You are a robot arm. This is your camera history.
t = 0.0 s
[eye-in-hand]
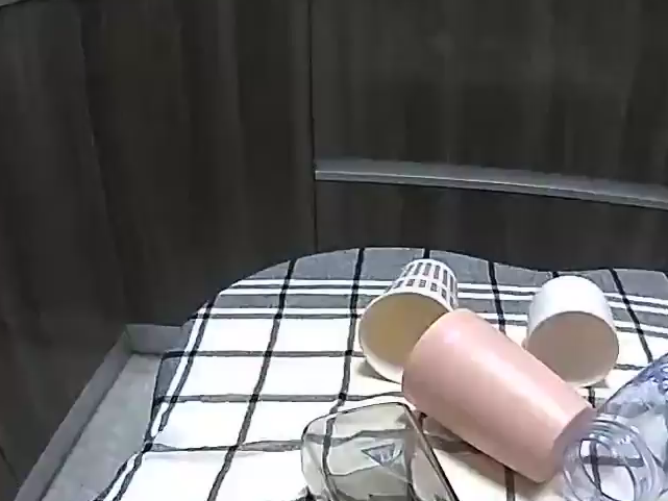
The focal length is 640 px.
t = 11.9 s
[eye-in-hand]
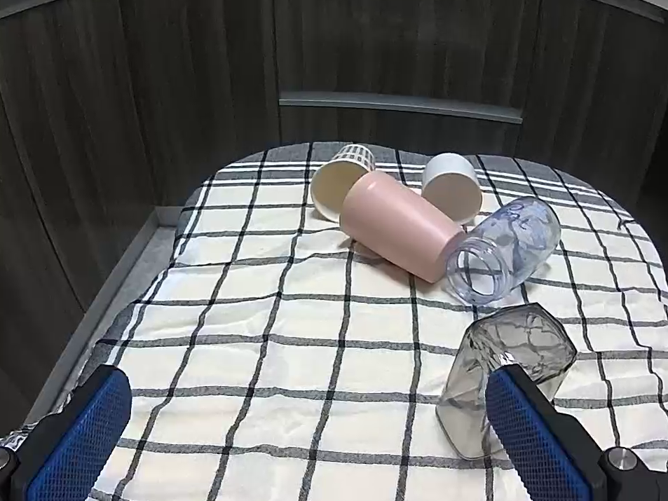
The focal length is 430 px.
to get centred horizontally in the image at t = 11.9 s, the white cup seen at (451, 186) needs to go left.
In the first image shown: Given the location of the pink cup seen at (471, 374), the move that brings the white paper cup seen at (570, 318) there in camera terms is 7.7 centimetres left, 3.6 centimetres down and 4.8 centimetres back.
